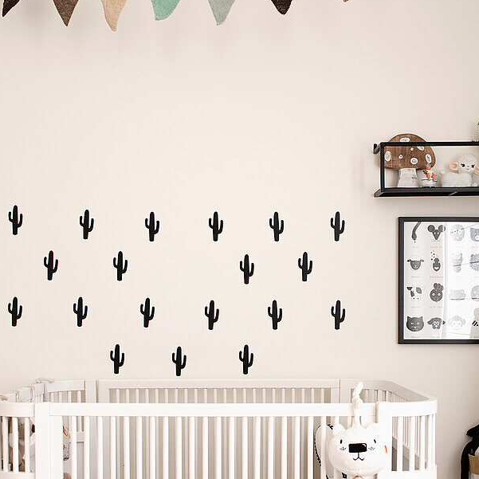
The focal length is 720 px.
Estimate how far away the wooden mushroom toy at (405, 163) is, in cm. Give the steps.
Opposite edges: (382, 160), (435, 160)
True size ~ 18.0 cm
Apparent size = 435 - 382 = 53 px
Depth = focal length * true size / apparent size = 720 * 18.0 / 53 = 244.5 cm
